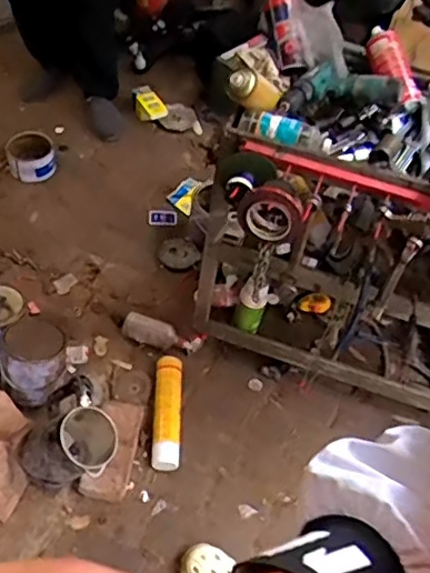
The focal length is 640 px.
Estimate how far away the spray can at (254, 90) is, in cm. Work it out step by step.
Edges: (228, 77), (277, 105)
True size ≈ 10.2 cm
Size in the image = sqrt((277 - 228)^2 + (105 - 77)^2) = 56 px
Depth = focal length * true size / size in the image = 640 * 10.2 / 56 = 116.6 cm
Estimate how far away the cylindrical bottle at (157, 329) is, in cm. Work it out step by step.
Edges: (122, 321), (200, 348)
True size ≈ 22.1 cm
Size in the image = sqrt((200 - 122)^2 + (348 - 321)^2) = 83 px
Depth = focal length * true size / size in the image = 640 * 22.1 / 83 = 170.4 cm
